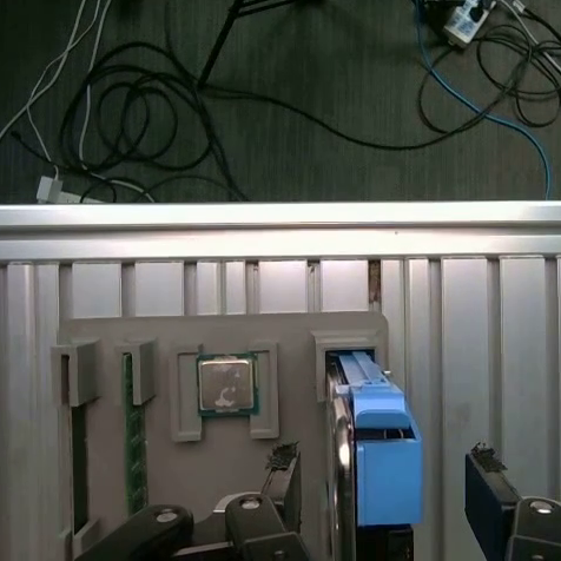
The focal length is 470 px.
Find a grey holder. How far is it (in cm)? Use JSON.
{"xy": [281, 336], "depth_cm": 29.4}
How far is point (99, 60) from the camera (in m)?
1.105
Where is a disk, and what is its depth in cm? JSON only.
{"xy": [383, 436], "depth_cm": 14.7}
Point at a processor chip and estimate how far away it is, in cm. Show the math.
Location: (228, 384)
Edge pixels: (226, 355), (229, 415)
Apparent size = √((229 - 226)² + (415 - 355)²) = 60 px
Physical size ≈ 3.7 cm
Depth = focal length × physical size / apparent size = 470 × 3.7 / 60 = 29.0 cm
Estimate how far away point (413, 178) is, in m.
1.135
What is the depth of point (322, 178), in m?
1.123
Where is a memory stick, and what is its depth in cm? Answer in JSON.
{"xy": [132, 431], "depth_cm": 27.0}
